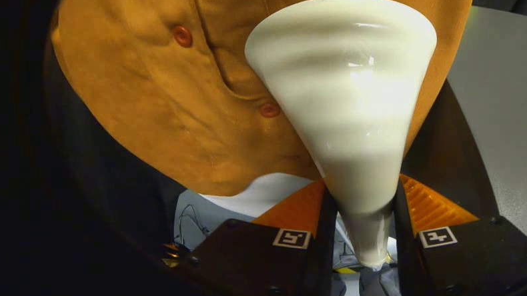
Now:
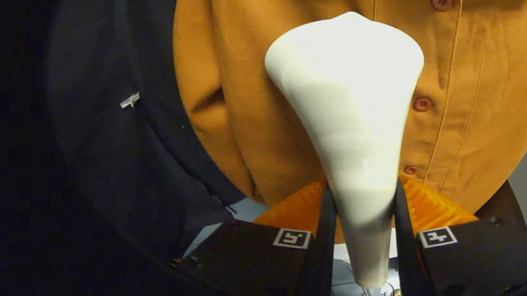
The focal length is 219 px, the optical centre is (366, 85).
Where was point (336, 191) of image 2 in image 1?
on the gripper
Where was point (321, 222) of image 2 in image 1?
on the gripper
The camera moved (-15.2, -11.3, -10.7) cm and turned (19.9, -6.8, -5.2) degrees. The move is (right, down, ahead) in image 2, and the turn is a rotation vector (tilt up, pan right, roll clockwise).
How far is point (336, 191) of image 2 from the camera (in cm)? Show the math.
In image 1: it moves with the camera, so can't triangulate
Depth ≈ 10.8 cm
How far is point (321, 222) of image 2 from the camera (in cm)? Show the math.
In image 1: it moves with the camera, so can't triangulate
Depth ≈ 8.2 cm
